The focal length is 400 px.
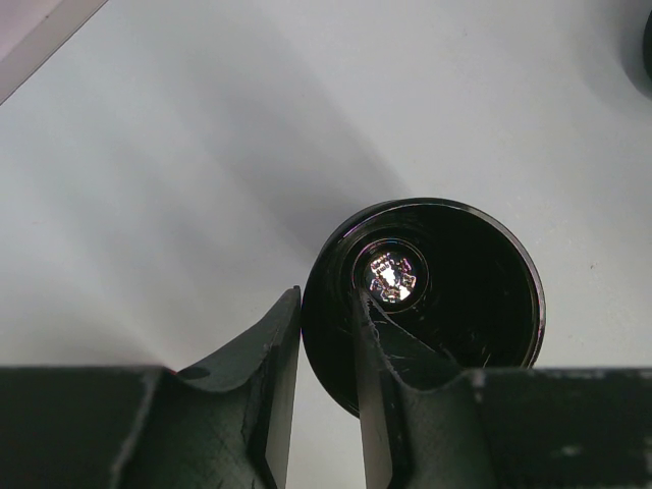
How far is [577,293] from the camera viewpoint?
0.28m

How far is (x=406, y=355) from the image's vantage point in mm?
83

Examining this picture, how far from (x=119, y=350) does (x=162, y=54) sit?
222 mm

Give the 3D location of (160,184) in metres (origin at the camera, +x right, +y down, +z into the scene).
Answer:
(-0.123, -0.046, 0.288)

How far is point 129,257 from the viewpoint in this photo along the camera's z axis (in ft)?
0.97

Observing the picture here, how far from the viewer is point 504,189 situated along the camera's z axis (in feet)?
0.92

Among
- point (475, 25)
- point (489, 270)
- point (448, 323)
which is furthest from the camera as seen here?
point (475, 25)

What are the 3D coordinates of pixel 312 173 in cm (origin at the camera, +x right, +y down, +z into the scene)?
(-1.2, -5.2, 28.3)

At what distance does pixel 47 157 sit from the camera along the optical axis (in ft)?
0.95

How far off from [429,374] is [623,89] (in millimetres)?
299

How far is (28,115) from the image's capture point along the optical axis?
0.29 metres

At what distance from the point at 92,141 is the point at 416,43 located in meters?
0.24

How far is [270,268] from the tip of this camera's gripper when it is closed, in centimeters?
14.9

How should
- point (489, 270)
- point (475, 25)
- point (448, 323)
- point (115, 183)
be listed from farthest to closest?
point (115, 183), point (475, 25), point (448, 323), point (489, 270)

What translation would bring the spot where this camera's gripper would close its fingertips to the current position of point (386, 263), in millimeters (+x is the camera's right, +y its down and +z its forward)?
(37, -8, 95)

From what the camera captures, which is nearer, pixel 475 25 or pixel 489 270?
pixel 489 270

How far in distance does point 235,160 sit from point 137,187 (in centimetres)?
7.6

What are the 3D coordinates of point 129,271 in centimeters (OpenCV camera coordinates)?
(-15.0, 1.8, 29.7)

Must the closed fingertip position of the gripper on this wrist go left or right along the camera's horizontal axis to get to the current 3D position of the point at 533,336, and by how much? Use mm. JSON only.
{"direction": "right", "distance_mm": 77}

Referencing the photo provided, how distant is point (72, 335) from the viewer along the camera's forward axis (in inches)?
11.99

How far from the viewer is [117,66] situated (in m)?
0.28

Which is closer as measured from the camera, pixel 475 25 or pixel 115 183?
pixel 475 25

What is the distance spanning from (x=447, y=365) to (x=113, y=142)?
29.3 centimetres

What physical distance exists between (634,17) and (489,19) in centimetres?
9.4

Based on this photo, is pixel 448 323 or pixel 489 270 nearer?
pixel 489 270

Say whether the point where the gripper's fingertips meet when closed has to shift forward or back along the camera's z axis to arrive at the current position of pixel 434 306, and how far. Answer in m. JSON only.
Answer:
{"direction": "forward", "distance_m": 0.071}

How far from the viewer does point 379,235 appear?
0.23 metres
